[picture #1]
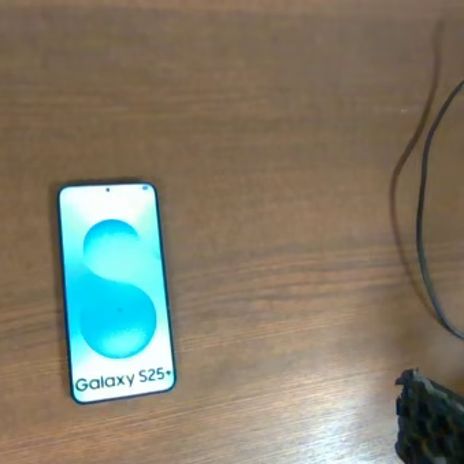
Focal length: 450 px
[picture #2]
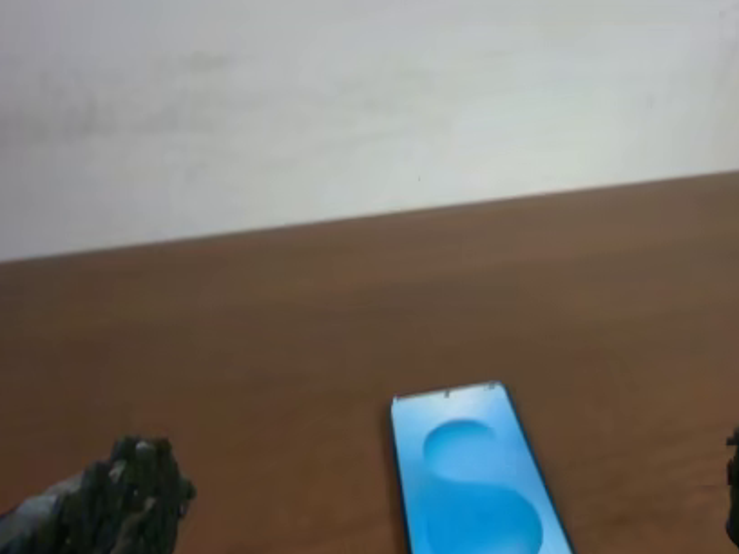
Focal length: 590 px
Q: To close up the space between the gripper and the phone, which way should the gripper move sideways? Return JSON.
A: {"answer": "right"}
